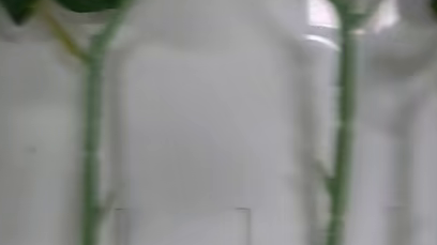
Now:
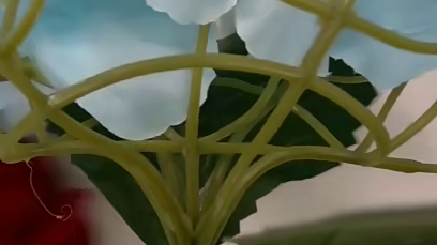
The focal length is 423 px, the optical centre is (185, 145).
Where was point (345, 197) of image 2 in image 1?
out of view
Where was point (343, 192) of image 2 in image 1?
out of view
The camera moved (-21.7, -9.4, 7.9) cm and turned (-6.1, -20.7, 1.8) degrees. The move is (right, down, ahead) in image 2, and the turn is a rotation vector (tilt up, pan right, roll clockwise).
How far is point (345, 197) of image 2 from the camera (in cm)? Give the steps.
In image 1: out of view, so can't triangulate
Depth ≈ 15.9 cm
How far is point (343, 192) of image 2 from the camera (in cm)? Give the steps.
In image 1: out of view, so can't triangulate
Depth ≈ 15.9 cm
